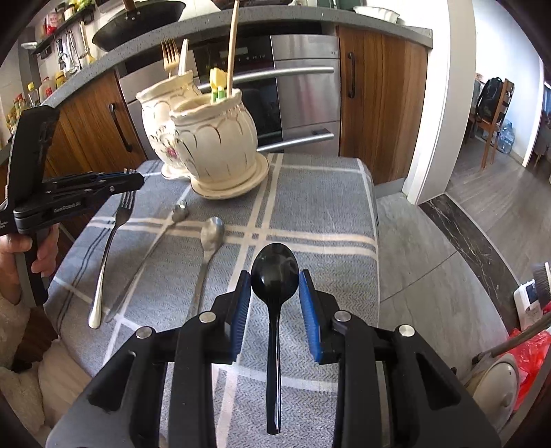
which is nearer, the point at (388, 261) or the point at (283, 142)
=> The point at (283, 142).
What's the camera's distance to the point at (277, 105) (meters)? Roughly is fine.
=> Approximately 0.51 metres.
Tell me the distance from the camera to the point at (303, 175). In meters, please. Roughly is fine.
=> Approximately 0.26 metres.
How much more distant from the viewpoint is the point at (414, 270) than the point at (262, 313) (meters)? Roughly is fine.
=> Approximately 0.50 metres.
